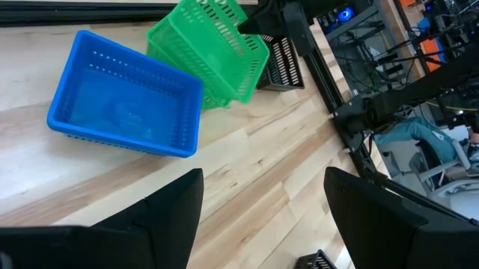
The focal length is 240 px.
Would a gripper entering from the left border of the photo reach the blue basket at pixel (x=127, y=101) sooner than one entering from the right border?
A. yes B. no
A. yes
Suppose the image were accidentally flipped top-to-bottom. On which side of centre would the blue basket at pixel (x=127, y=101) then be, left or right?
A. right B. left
B. left
